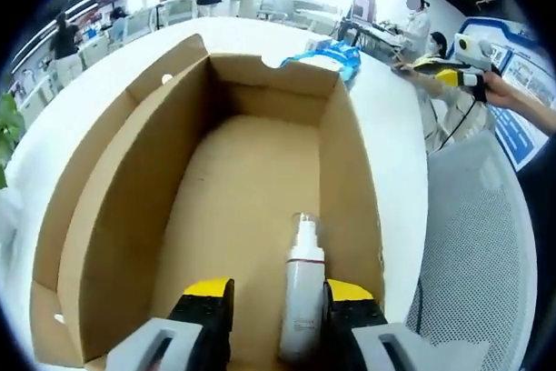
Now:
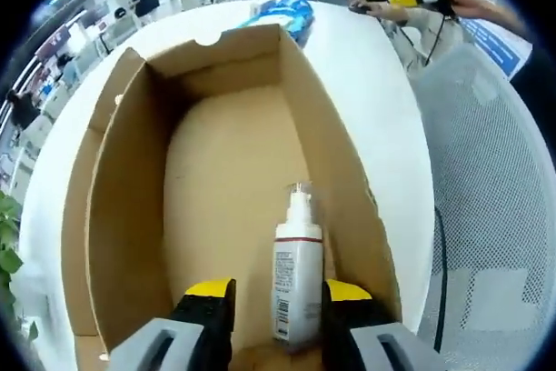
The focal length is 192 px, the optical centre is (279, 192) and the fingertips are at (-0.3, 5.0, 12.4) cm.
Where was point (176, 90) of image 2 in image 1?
[223, 96]
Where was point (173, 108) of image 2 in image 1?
[213, 112]
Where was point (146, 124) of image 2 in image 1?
[188, 116]
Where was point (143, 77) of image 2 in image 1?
[201, 70]
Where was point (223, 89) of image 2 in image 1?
[265, 112]
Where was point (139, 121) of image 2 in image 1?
[184, 110]
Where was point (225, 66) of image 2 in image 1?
[276, 92]
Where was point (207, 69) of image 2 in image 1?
[260, 88]
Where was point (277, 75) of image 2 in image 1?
[319, 119]
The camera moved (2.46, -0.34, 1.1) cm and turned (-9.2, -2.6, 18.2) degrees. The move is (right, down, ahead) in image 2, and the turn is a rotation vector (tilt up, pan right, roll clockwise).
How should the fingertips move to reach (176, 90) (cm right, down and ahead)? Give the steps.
Same point in image 1: (223, 96)
Lens distortion: too large to triangulate
Depth by eye ≈ 18.2 cm
Right of the camera ≈ -12.3 cm
Down from the camera ≈ -12.2 cm
From the fingertips = (right, down, depth) - fingertips = (-12.3, -12.2, 18.2) - (-0.3, 5.0, 12.4) = (-12.0, -17.2, 5.8) cm
Would the fingertips close on that exact spot? no
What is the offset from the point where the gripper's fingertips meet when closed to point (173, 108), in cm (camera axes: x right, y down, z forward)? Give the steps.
Same point in image 1: (213, 112)
Lens distortion: too large to triangulate
Depth by eye ≈ 20.2 cm
Right of the camera ≈ -13.5 cm
Down from the camera ≈ -10.7 cm
From the fingertips = (right, down, depth) - fingertips = (-13.5, -10.7, 20.2) - (-0.3, 5.0, 12.4) = (-13.2, -15.7, 7.8) cm
Would the fingertips close on that exact spot? no
